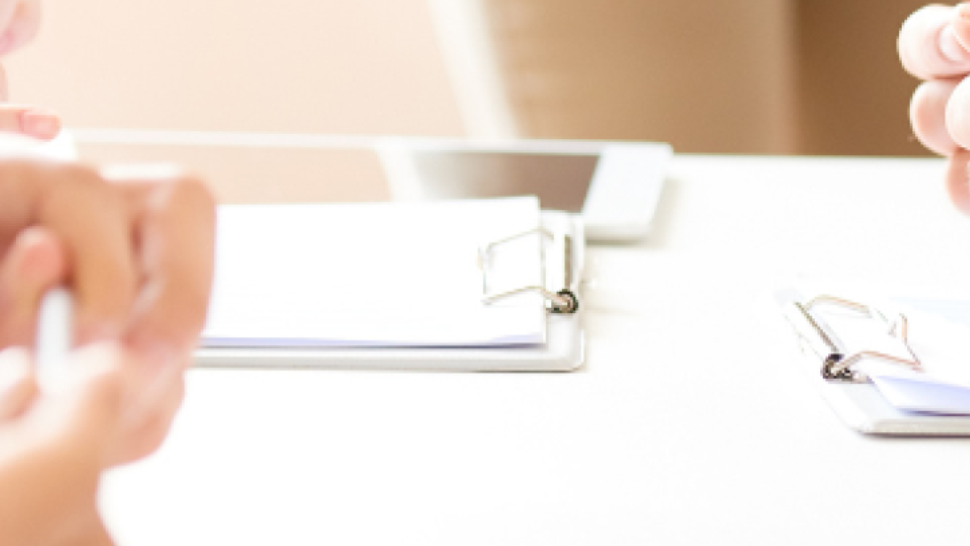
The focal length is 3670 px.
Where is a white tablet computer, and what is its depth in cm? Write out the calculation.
Position in the image: (406, 169)
Edge pixels: (67, 143), (662, 186)
Size in pixels = √((662 - 67)² + (186 - 143)²) = 597 px
Real size ≈ 25.0 cm
Depth = focal length · real size / size in pixels = 3670 · 25.0 / 597 = 153.7 cm
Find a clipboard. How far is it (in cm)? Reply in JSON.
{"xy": [893, 344], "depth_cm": 123.1}
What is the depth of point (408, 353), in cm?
122.0
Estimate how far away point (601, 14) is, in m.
2.090
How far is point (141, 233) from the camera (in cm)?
93.6
